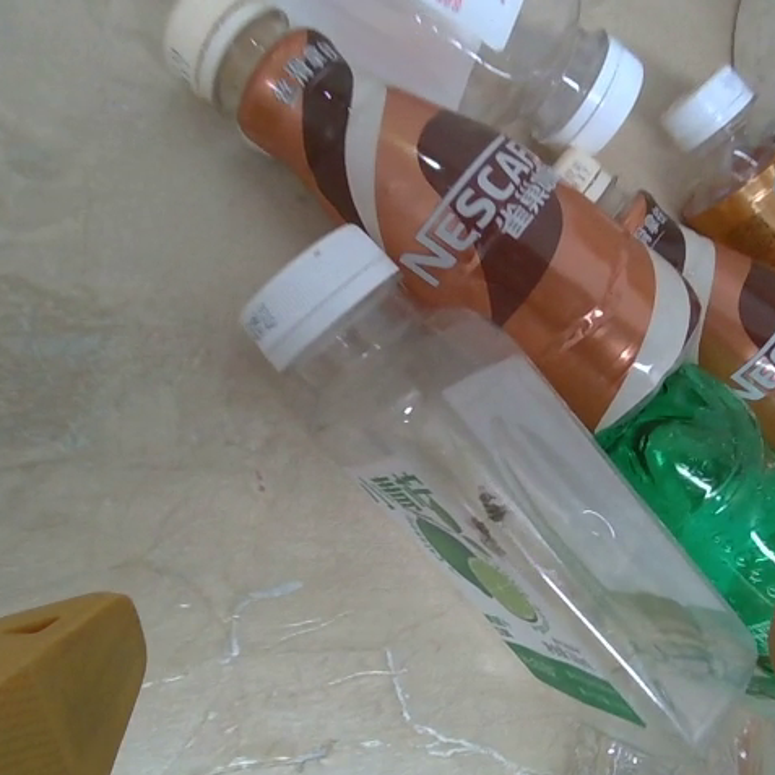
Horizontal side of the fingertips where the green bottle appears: right
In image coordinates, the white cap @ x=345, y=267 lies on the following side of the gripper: left.
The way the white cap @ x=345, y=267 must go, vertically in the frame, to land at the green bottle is down.
